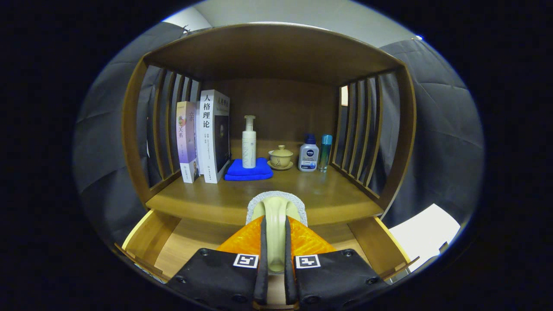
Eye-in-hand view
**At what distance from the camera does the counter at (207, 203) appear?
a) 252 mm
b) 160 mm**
a)

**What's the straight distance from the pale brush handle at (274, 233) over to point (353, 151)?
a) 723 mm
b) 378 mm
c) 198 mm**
b)

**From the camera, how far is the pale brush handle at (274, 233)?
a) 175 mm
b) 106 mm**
b)

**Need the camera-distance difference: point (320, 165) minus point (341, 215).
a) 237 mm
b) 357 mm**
a)

